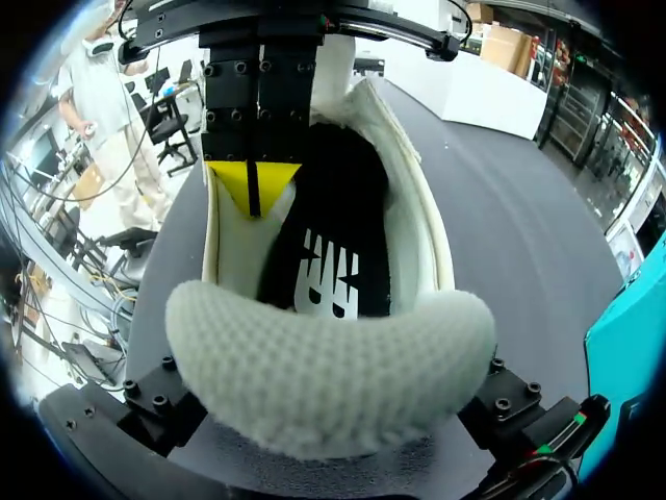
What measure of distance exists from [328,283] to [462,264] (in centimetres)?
11.1

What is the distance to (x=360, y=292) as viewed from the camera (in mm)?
100

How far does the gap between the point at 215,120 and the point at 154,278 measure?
153 mm

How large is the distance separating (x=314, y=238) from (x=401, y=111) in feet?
1.136

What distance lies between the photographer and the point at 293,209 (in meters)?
0.132

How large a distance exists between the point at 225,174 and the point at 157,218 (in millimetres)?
1516

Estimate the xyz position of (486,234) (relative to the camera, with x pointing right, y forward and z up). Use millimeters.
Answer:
(138, 164, 9)

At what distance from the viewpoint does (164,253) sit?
0.160 meters

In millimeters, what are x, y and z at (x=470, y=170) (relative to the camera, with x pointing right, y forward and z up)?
(171, 225, 93)

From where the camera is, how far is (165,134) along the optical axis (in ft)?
4.476

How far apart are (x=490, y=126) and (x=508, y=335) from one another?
0.432 m

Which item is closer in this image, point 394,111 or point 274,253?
point 274,253

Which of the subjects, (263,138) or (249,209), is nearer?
(263,138)

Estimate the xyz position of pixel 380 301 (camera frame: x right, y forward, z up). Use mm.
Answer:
(22, 98, -26)

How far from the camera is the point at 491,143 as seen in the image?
0.286 metres

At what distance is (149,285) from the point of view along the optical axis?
14.0 cm

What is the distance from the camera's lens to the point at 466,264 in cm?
14.8

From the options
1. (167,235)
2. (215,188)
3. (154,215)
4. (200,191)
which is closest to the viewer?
(215,188)

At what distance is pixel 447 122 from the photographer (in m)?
0.321

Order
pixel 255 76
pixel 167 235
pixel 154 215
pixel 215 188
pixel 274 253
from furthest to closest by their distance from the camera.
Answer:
pixel 154 215, pixel 167 235, pixel 274 253, pixel 215 188, pixel 255 76

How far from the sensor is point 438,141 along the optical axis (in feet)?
0.872

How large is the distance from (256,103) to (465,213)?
19.1 cm

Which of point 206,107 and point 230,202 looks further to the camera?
point 230,202
